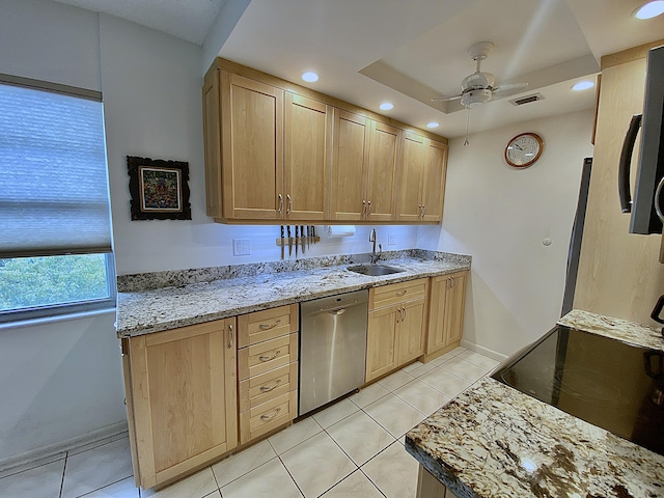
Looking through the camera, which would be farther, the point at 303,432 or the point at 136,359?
the point at 303,432

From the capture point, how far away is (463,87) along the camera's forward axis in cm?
182

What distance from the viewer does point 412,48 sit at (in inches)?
68.1

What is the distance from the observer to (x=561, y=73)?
6.04ft

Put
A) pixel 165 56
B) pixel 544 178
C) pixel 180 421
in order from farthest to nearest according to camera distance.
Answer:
pixel 544 178 → pixel 165 56 → pixel 180 421

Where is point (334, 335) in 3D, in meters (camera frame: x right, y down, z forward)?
(0.02, 0.62, 2.04)

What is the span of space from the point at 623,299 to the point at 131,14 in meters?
3.02

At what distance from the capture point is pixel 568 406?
0.74 meters

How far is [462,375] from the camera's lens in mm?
2635

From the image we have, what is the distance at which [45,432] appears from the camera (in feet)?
5.52

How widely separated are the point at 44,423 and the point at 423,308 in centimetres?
282

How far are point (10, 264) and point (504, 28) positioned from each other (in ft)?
9.85

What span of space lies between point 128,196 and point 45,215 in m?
0.42

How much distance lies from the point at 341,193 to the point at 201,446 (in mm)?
1904

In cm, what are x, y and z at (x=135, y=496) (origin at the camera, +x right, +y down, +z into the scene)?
(-102, 128, 146)

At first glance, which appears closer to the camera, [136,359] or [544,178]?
[136,359]

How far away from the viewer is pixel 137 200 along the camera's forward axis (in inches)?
69.6

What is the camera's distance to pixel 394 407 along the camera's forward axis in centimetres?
218

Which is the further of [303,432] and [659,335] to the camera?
[303,432]

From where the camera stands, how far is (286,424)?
1932mm

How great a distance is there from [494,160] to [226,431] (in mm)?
3183

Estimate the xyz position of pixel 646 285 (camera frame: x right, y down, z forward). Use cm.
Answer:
(146, 17, 131)

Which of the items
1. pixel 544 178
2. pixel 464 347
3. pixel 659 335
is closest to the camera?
pixel 659 335
